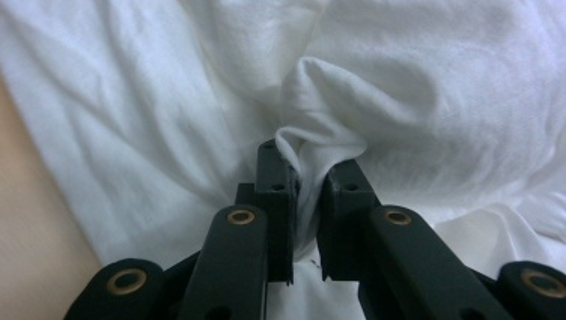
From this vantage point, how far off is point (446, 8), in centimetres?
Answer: 10.3 centimetres
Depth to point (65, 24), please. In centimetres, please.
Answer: 11.2 centimetres
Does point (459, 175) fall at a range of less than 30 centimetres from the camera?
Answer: yes
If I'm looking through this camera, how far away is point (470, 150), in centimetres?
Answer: 10.7 centimetres
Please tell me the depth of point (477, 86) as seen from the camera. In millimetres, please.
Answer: 99 millimetres
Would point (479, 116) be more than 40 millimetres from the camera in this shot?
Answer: yes
